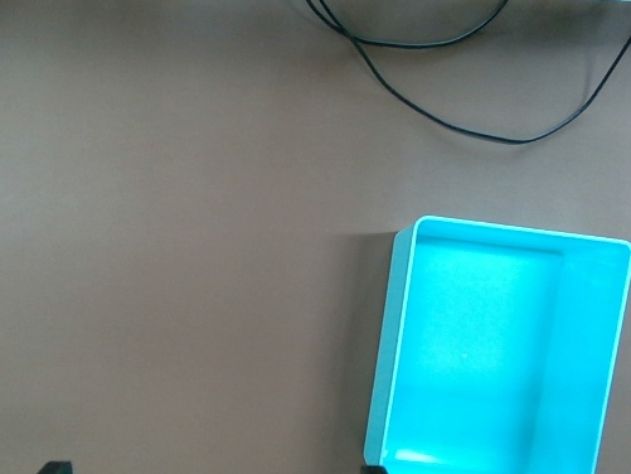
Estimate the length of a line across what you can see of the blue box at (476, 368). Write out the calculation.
Actual size: about 25.6 cm
Endpoints: (378, 354), (608, 387)
Size in pixels = sqrt((608 - 378)^2 + (387 - 354)^2) = 232 px
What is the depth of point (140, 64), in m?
0.596
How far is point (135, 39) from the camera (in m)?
0.594
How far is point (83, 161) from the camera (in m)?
0.604
